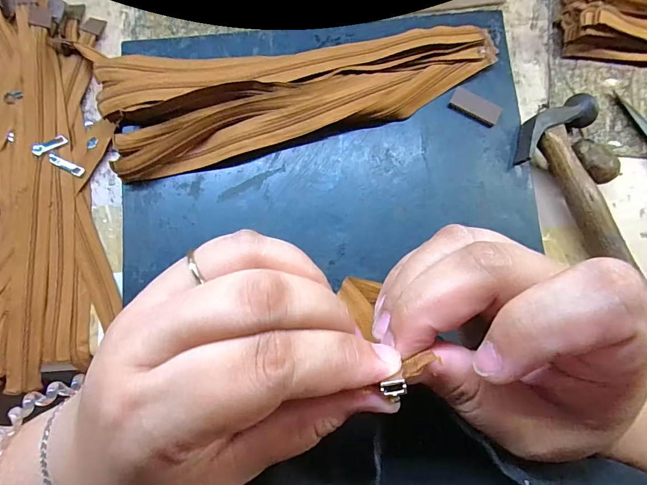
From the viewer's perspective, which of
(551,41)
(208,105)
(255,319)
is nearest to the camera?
(255,319)

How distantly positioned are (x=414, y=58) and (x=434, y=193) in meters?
0.135

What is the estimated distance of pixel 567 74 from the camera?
420 mm

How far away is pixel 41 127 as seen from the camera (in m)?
0.377

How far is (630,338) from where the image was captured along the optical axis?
10.4cm

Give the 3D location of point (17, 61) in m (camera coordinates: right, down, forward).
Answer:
(-0.326, -0.193, 0.378)

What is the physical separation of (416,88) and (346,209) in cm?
13.8

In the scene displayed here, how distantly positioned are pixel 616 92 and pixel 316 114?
322 mm

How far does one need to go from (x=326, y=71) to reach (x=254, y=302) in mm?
335

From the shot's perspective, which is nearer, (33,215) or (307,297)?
(307,297)

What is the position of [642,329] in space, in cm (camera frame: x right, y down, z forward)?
(8.1, 2.2, 10.3)

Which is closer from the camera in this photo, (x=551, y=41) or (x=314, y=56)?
(x=314, y=56)

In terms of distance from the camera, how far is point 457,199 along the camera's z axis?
381 millimetres

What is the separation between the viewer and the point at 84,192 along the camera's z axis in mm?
381

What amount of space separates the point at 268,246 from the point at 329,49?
326 millimetres

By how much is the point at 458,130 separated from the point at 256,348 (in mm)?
354

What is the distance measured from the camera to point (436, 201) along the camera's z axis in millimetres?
379

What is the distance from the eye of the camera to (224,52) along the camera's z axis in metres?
0.391

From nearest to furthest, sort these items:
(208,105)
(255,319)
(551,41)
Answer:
(255,319), (208,105), (551,41)

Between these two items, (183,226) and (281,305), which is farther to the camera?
(183,226)

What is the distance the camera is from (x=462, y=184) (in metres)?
0.383

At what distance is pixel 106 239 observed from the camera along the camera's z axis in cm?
37.8

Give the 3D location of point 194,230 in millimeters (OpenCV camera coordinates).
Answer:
(-128, -12, 362)
